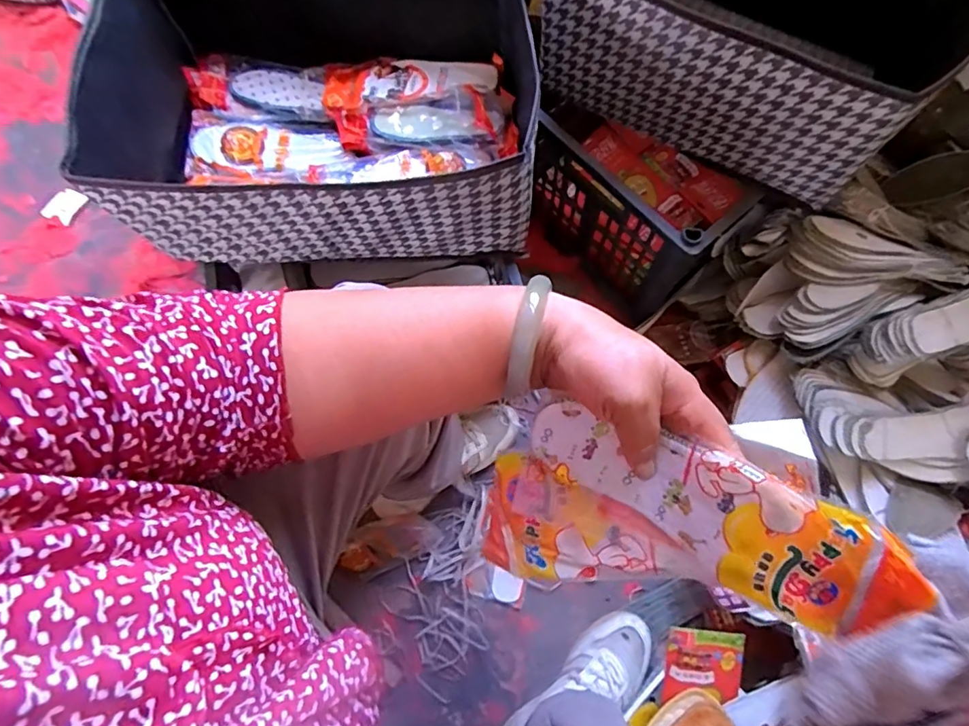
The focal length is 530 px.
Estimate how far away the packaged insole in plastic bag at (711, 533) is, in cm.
30.9
